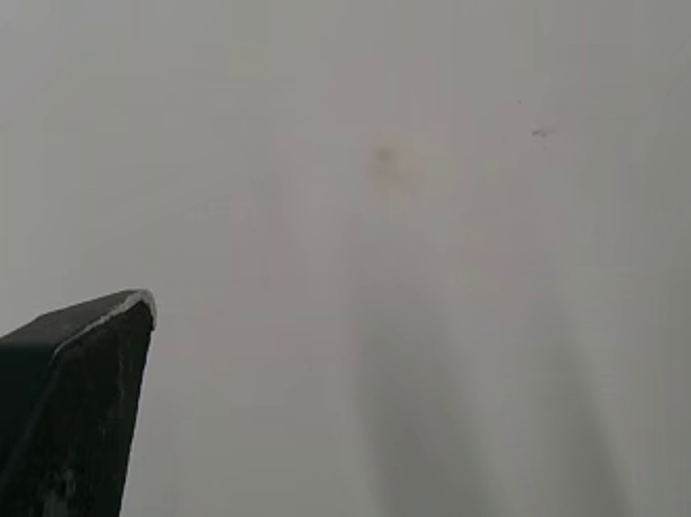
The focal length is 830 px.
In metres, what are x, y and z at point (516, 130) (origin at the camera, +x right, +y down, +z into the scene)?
(0.034, -0.025, 0.161)

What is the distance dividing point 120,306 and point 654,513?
99mm

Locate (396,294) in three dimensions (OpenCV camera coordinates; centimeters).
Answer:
(1.0, 0.7, 16.3)

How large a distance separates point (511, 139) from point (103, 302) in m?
0.093

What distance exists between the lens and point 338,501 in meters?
0.158

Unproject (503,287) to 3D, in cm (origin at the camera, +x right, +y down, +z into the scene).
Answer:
(3.0, 0.6, 15.7)

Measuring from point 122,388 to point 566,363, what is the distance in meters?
0.088

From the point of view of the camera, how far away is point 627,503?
0.142m

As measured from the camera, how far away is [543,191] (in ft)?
0.517

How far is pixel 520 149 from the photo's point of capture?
0.160 m

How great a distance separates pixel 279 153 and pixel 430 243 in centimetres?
3.9

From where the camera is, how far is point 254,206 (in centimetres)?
17.6

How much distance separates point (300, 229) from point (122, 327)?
3.28 inches

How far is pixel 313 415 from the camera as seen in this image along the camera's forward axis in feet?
0.535

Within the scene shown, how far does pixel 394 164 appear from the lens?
16.8cm

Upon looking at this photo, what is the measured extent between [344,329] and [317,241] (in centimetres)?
1.9

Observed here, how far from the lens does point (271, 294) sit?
17.1 centimetres

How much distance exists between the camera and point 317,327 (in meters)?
0.167
